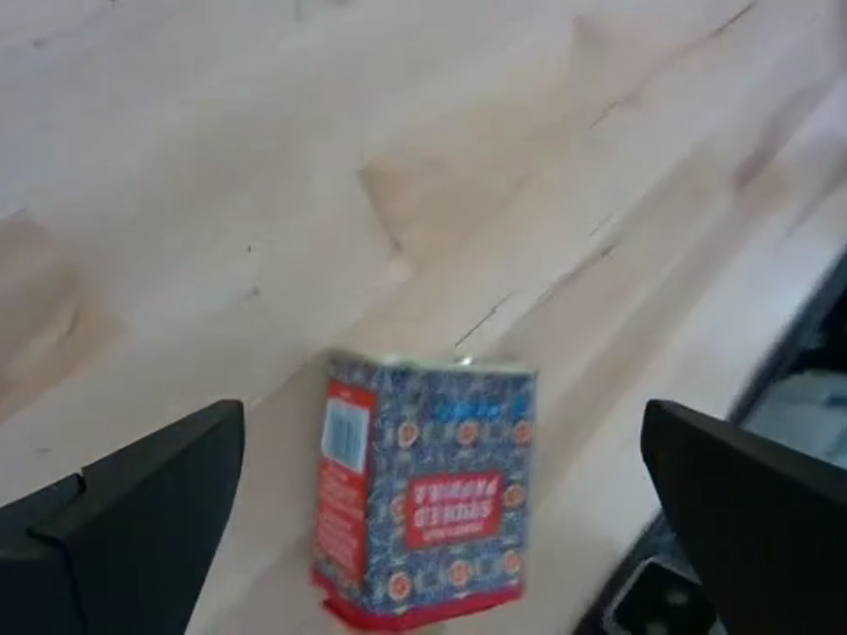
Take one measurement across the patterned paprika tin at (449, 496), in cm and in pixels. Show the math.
True size ≈ 6.9 cm
Edge pixels: (320, 488), (524, 501)
Size in the image = √((524 - 320)² + (501 - 488)²) = 204 px
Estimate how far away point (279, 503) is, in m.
0.195
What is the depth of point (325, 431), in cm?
19.1
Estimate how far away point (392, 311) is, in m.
0.215
